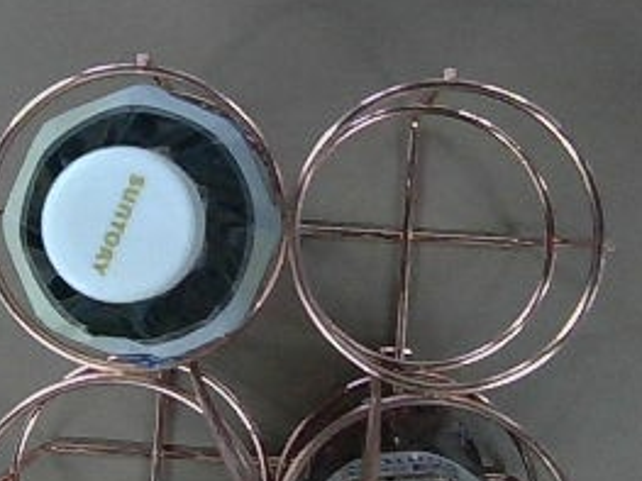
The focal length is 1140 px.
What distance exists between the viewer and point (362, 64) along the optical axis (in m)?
0.43

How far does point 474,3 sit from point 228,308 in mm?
227

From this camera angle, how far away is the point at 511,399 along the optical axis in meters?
0.43

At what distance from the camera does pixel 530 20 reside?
43.4 centimetres

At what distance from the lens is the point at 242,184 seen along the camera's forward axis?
0.807 feet

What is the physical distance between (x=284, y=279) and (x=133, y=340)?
0.19m

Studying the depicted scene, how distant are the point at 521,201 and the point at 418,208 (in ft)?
0.12

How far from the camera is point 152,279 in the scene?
8.38 inches

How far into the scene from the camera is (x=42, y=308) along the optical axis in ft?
0.82

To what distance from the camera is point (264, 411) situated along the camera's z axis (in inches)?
16.92

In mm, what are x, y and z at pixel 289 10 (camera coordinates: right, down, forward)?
(-12, -88, 431)

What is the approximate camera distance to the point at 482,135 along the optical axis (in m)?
0.43

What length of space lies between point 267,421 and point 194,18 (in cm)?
15.6

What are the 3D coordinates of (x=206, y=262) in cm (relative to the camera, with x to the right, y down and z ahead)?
(-2.4, 0.5, 23.7)

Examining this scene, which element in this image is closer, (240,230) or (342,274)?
(240,230)

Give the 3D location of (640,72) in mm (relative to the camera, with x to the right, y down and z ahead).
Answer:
(119, -63, 435)

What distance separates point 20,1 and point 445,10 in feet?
0.53

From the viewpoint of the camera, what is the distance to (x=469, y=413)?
0.43 meters

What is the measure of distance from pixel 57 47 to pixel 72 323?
209 millimetres
